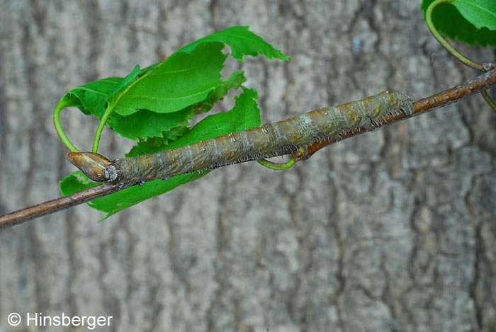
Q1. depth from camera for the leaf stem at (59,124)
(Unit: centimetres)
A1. About 12.0 cm.

